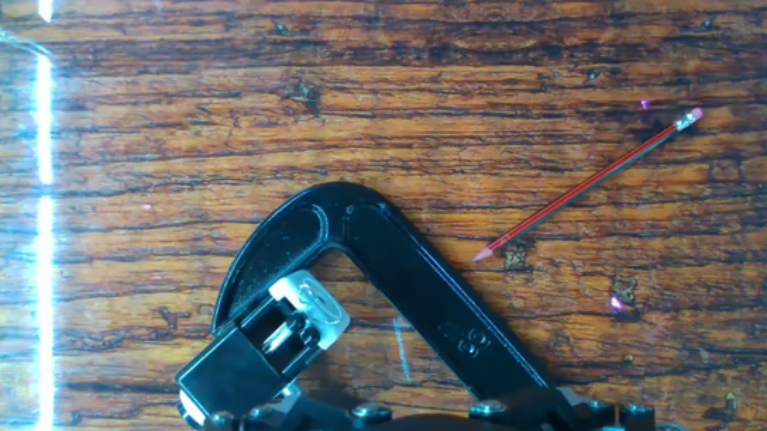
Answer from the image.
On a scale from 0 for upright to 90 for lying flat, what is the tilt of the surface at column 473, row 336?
87°.
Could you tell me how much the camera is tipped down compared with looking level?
86°.
